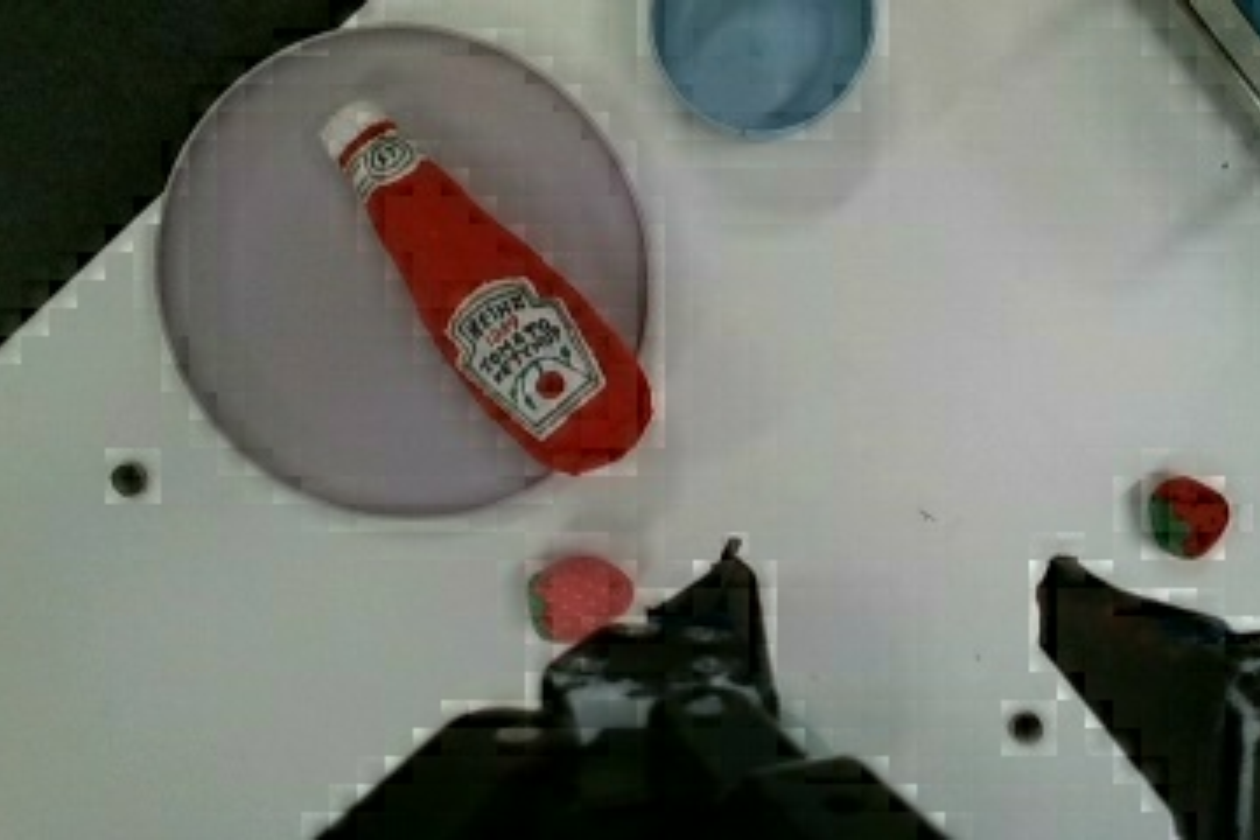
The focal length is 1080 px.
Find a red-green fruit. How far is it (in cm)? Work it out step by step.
Location: (1188, 516)
Edges: (1154, 501), (1223, 535)
Size in pixels = √((1223 − 1154)² + (535 − 501)²) = 77 px
Real size ≈ 3.8 cm
Depth = focal length × real size / size in pixels = 1080 × 3.8 / 77 = 53.3 cm
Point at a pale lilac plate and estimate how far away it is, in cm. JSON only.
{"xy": [271, 351], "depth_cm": 53.8}
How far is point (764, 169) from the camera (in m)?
0.557
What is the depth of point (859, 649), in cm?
55.8
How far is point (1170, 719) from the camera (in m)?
0.141
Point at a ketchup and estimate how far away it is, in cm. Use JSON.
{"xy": [498, 323], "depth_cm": 47.2}
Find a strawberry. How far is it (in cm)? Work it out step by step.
Location: (579, 596)
Edges: (530, 596), (635, 596)
Size in pixels = 635 − 530 = 105 px
Real size ≈ 5.3 cm
Depth = focal length × real size / size in pixels = 1080 × 5.3 / 105 = 54.5 cm
